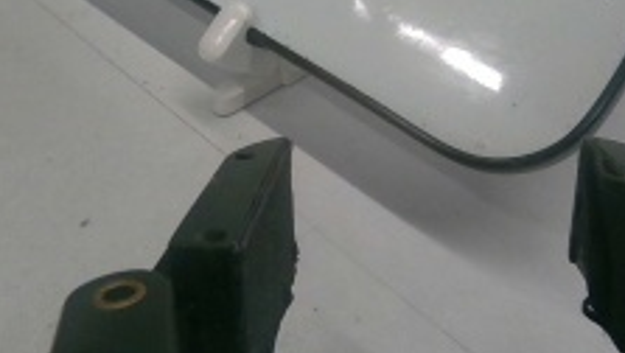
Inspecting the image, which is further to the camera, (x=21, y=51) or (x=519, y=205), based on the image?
(x=21, y=51)

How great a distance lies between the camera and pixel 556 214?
187 millimetres

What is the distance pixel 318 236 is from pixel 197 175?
47 mm

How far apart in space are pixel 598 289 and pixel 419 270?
0.285 feet

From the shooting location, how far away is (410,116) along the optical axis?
0.17 m

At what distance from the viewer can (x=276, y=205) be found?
91mm

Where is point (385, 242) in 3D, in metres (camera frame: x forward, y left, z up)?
(0.183, -0.022, -0.020)

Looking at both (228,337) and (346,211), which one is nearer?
(228,337)

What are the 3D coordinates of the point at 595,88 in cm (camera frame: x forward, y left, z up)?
(14.8, -7.2, 2.3)

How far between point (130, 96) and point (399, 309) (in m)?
0.13

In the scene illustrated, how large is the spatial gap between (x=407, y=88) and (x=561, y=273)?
7.0 cm

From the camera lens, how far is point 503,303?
0.545 ft

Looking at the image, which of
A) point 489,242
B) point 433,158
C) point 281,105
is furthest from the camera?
point 281,105

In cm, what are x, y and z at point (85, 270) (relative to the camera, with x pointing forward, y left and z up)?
(18.1, 6.3, -2.6)

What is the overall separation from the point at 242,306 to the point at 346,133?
0.474ft

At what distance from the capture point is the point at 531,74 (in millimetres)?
157

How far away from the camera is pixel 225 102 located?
219mm

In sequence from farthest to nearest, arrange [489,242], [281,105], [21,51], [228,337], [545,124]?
1. [21,51]
2. [281,105]
3. [489,242]
4. [545,124]
5. [228,337]

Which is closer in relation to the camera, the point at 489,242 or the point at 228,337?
the point at 228,337

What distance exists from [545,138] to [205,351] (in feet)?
0.36

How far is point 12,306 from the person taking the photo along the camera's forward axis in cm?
17.4

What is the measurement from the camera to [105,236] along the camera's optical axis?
18.8 cm

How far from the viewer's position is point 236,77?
8.73 inches
